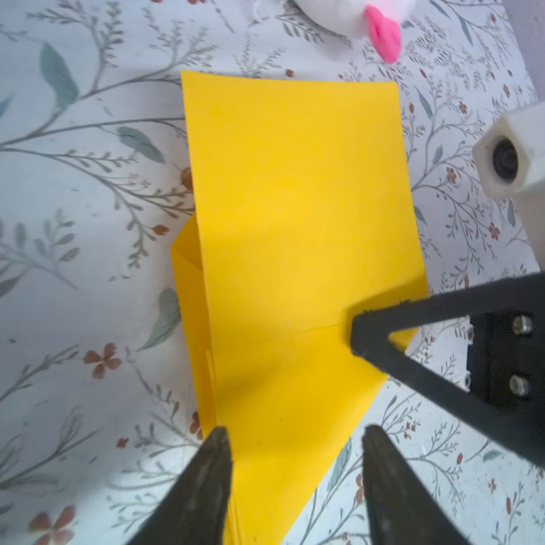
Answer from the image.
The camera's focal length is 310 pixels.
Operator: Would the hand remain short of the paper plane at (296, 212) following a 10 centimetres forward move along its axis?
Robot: nope
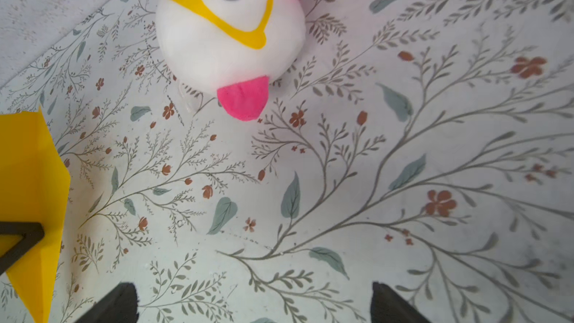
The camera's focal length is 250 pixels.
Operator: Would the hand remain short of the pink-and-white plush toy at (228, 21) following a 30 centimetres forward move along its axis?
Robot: nope
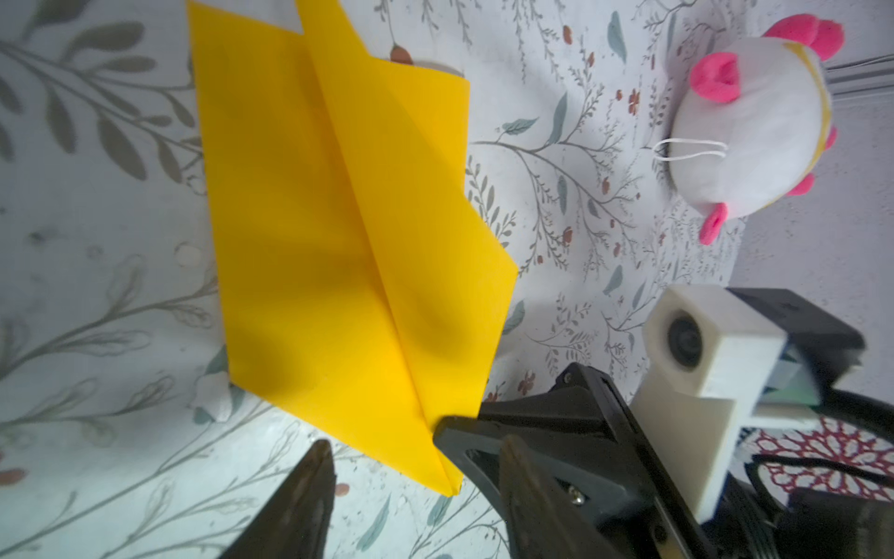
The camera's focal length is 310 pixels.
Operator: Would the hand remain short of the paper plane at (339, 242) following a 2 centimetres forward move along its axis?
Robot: yep
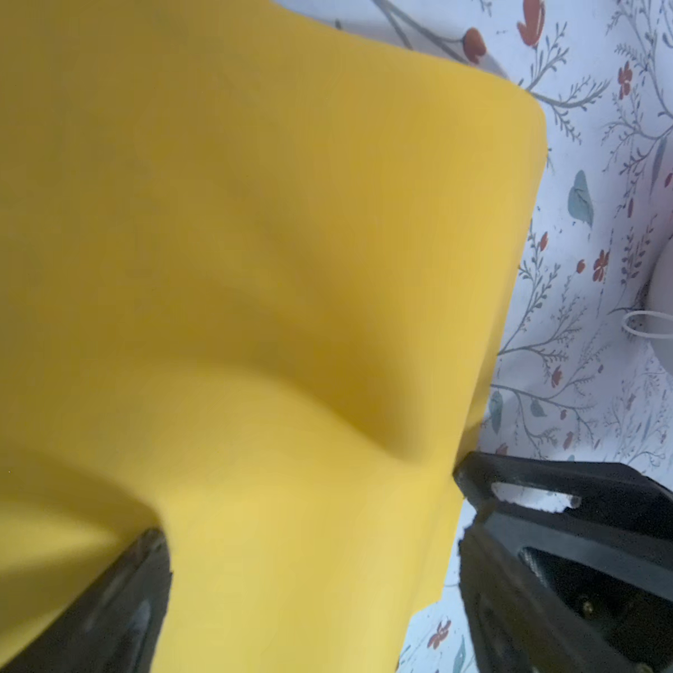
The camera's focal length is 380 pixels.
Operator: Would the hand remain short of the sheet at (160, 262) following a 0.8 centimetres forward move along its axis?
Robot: yep
